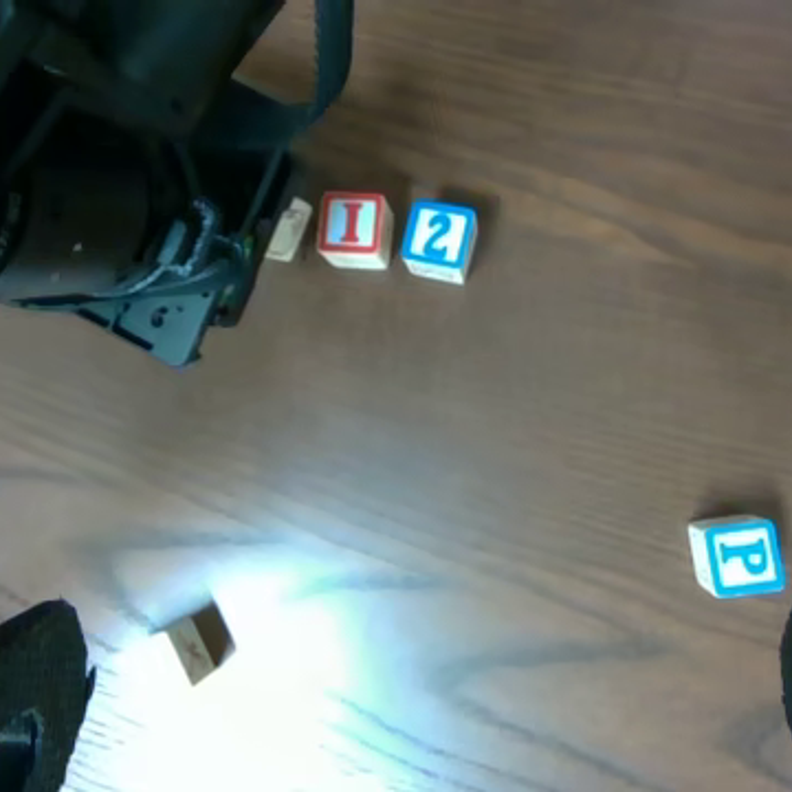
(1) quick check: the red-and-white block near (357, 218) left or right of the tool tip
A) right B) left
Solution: B) left
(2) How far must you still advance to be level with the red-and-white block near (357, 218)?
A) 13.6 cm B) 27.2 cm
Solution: B) 27.2 cm
